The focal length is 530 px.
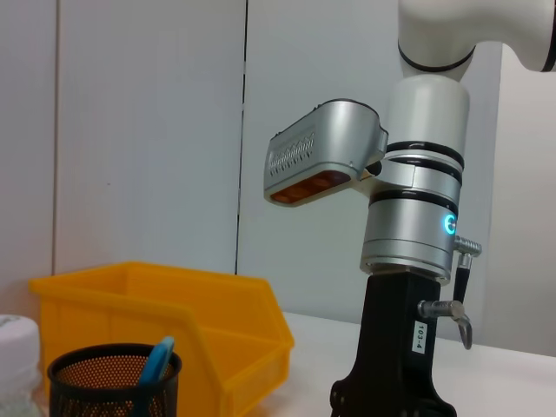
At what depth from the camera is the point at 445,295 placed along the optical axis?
2.632ft

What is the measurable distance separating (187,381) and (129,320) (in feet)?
0.247

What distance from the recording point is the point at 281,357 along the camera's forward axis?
1.679 ft

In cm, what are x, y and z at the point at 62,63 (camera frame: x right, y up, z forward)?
(-21.1, 14.9, 54.0)

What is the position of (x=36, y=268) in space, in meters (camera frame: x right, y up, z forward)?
(-0.233, -0.058, 0.529)

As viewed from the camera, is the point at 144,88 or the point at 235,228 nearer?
the point at 144,88

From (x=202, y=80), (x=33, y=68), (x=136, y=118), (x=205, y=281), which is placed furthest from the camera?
(x=202, y=80)

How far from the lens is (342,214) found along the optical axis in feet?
2.791

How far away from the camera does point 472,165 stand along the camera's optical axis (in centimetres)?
78.3

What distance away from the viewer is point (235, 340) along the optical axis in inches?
21.81

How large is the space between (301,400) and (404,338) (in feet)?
0.770

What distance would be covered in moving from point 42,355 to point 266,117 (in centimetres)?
51.9

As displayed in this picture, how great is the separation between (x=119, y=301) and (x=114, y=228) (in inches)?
7.30

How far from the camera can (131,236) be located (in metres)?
0.658

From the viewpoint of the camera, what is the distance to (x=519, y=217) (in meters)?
2.159

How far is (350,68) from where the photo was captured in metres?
0.834

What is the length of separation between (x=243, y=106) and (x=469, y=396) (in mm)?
563

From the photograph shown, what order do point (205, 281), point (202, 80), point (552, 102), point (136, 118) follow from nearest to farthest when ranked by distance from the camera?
point (205, 281) → point (136, 118) → point (202, 80) → point (552, 102)

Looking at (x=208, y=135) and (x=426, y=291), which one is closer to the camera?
(x=426, y=291)

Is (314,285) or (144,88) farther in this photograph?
(314,285)

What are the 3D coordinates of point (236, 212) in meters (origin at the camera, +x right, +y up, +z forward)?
(-0.061, -0.003, 0.909)

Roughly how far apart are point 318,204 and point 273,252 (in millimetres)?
115

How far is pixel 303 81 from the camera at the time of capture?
861 millimetres
